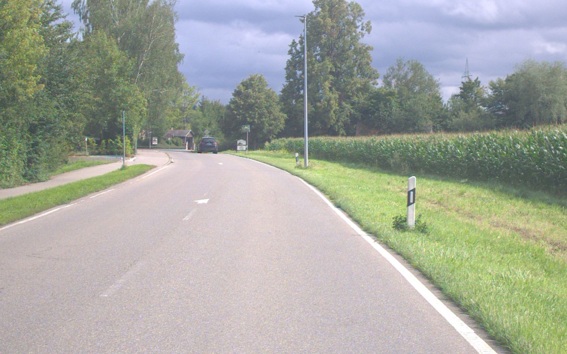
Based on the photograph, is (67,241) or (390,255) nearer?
(390,255)

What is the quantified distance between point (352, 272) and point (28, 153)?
39703 mm

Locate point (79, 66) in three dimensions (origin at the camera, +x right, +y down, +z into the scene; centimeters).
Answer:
(-945, -507, 5896)

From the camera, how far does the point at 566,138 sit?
37.3 m

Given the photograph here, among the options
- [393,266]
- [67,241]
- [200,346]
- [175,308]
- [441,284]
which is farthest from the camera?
[67,241]

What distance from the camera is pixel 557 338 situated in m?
9.47

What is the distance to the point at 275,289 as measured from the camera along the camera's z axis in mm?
12931

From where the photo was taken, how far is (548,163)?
39181 mm

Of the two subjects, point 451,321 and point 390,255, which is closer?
point 451,321

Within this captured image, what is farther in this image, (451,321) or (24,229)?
(24,229)

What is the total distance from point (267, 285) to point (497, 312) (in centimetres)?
334

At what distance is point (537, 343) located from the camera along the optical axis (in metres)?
9.00

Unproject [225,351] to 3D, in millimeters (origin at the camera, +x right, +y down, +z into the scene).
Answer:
(-416, 1244, 9175)

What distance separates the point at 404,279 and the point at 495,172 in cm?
3514

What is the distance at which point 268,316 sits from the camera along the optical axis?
11.0 metres

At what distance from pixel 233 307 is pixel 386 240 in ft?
27.0

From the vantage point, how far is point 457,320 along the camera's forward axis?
35.4 feet

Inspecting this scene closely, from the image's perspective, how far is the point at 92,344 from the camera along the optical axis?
9.45 metres

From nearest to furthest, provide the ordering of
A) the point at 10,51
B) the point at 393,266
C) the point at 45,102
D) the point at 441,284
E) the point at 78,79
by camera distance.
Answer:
the point at 441,284 → the point at 393,266 → the point at 10,51 → the point at 45,102 → the point at 78,79

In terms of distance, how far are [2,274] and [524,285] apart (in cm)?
584

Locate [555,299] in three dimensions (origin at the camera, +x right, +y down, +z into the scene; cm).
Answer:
(258, 116, 1210)

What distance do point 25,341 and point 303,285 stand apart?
4.35m

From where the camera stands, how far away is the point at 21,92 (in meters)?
43.2
